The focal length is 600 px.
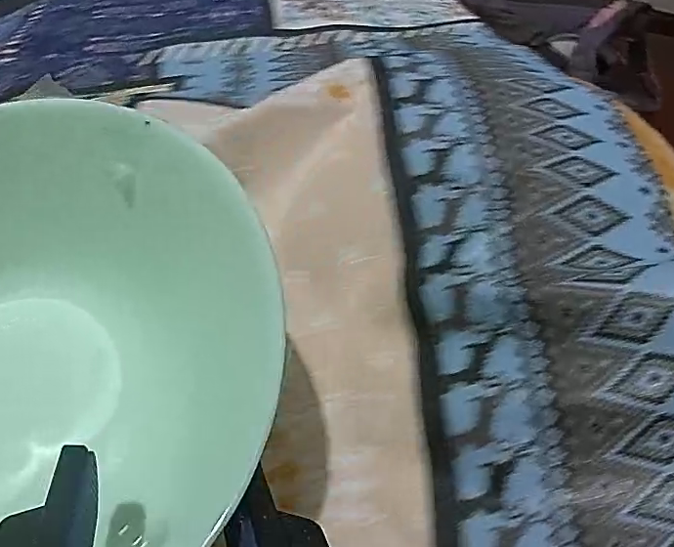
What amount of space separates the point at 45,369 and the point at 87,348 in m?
0.01

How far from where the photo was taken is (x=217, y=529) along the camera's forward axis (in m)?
0.09

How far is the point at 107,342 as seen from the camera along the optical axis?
0.15 metres

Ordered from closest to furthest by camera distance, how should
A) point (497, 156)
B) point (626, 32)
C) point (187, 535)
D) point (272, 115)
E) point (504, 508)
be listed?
1. point (187, 535)
2. point (504, 508)
3. point (497, 156)
4. point (272, 115)
5. point (626, 32)

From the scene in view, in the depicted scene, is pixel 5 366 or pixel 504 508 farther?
pixel 5 366

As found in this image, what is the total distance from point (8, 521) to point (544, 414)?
0.12 metres

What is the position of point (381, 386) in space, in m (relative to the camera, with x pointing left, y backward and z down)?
(-0.012, -0.151, 0.028)

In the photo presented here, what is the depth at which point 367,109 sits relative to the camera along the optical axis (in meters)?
0.20

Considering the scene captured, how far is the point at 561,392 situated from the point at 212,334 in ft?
0.28

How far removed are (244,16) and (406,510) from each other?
1.017 ft

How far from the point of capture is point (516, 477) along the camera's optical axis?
0.435 feet

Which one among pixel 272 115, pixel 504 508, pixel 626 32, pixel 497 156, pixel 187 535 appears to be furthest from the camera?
pixel 626 32

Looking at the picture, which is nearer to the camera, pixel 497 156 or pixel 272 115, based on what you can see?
pixel 497 156

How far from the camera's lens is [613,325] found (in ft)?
0.45

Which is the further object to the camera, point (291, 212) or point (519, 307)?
point (291, 212)

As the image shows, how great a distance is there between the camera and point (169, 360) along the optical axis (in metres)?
0.14

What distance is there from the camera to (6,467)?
13.5cm

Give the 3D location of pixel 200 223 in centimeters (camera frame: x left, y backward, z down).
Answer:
(3.1, -13.5, -1.2)

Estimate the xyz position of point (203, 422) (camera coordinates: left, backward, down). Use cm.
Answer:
(2.7, -12.2, 3.1)

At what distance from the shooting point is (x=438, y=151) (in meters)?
0.18

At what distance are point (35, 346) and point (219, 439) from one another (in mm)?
76

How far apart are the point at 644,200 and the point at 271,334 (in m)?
0.12

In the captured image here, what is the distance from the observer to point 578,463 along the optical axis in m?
0.13
